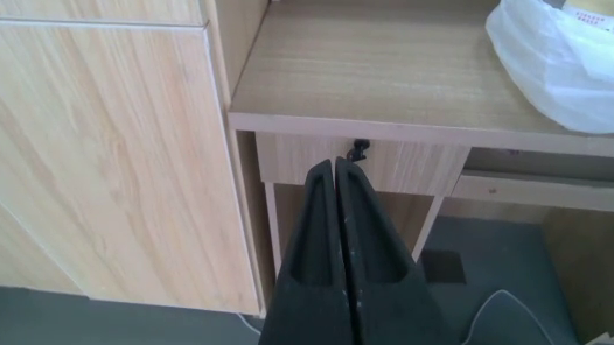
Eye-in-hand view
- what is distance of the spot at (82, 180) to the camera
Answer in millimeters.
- about 576 millimeters
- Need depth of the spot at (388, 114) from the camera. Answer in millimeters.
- about 486 millimeters
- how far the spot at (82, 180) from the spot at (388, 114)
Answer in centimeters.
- about 46.5 centimeters
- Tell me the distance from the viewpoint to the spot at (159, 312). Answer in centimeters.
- about 91.4 centimeters
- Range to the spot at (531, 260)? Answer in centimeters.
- about 111.1 centimeters
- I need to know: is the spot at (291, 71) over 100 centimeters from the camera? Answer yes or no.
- no
